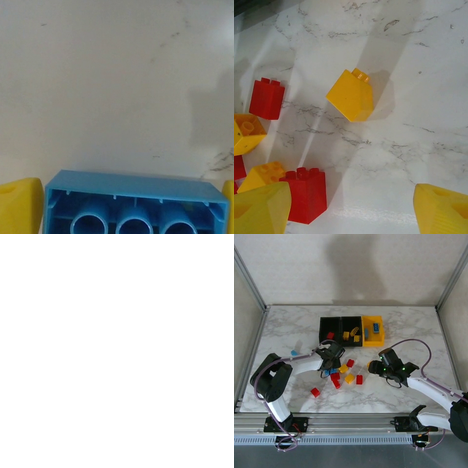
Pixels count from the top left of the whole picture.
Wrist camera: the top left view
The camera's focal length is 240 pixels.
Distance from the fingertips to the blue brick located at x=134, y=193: 1.2cm.
